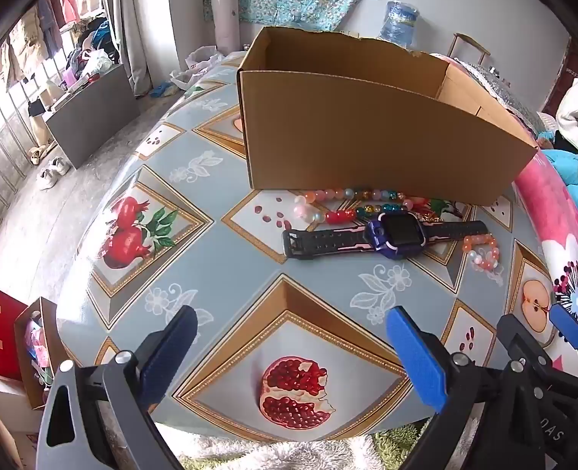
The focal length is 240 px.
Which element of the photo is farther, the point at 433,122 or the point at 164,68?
the point at 164,68

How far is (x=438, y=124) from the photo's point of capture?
5.24 inches

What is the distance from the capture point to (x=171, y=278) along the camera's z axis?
0.532 feet

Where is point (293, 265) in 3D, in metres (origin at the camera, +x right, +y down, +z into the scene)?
(0.004, 0.023, 0.172)

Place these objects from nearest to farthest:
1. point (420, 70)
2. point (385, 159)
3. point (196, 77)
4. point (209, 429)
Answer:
point (209, 429), point (385, 159), point (420, 70), point (196, 77)

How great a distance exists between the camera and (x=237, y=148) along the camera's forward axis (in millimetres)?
239

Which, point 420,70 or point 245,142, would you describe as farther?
point 420,70

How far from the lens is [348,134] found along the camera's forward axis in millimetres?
153

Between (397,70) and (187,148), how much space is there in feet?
1.143

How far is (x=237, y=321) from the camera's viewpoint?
14.9cm

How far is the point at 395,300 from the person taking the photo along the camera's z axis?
0.160 metres

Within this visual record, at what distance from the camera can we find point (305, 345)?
0.467 feet

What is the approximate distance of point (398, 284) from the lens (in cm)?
16.6

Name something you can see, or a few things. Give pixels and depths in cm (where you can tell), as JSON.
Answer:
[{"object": "beaded necklace", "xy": [342, 206]}, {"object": "open cardboard box", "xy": [365, 141], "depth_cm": 15.7}, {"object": "fruit-print table", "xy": [220, 263], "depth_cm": 17.1}]

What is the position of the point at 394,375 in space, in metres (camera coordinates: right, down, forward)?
(0.074, 0.097, 0.130)

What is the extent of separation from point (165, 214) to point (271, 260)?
10.8 centimetres

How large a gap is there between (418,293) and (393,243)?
0.153 feet

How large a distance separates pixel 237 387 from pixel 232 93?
1.225 feet
